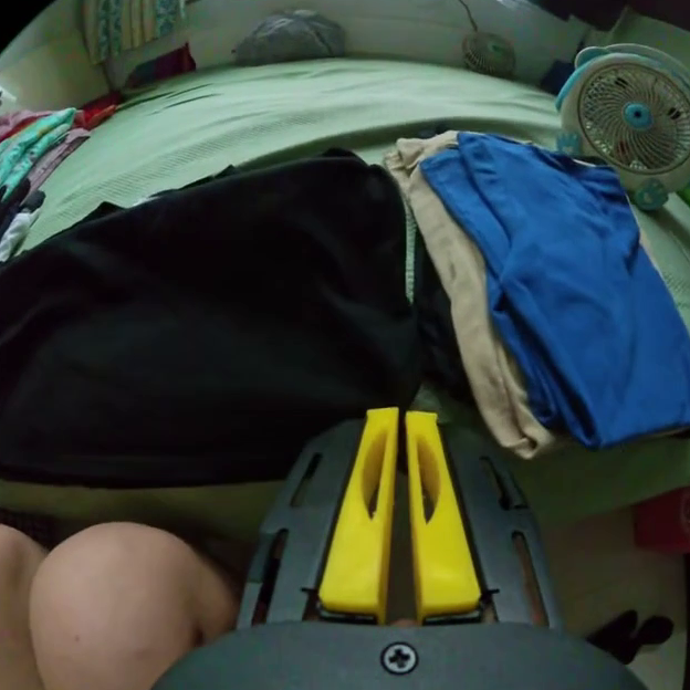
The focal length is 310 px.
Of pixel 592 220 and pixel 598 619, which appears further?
pixel 598 619

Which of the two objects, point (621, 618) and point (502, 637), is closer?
point (502, 637)

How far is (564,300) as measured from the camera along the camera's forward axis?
161mm

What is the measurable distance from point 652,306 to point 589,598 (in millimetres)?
743

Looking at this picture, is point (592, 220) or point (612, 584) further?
point (612, 584)

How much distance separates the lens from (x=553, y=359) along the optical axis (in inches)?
5.23

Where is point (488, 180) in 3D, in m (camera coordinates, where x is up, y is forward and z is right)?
(0.148, 0.236, 0.113)

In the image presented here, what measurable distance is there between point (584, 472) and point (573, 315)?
0.415ft

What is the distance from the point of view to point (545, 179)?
24.9cm

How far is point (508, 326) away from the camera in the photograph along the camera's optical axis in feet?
0.53

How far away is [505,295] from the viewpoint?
0.541 ft

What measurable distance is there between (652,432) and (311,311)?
0.25 meters

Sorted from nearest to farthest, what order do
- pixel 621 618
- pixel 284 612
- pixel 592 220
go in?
pixel 284 612 < pixel 592 220 < pixel 621 618

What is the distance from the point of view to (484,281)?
0.19 metres

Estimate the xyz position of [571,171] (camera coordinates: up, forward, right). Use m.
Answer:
(0.222, 0.277, 0.242)

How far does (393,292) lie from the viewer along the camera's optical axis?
8.87 inches

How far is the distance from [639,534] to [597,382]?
821 mm

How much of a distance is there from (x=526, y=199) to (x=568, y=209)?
0.05 m

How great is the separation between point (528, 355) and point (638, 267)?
0.22 metres

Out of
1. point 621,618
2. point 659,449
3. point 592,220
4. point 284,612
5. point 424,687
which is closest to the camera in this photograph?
point 424,687

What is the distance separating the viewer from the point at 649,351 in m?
0.17

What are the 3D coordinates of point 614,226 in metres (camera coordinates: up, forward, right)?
(0.147, 0.239, 0.267)

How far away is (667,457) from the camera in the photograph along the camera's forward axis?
0.547 ft
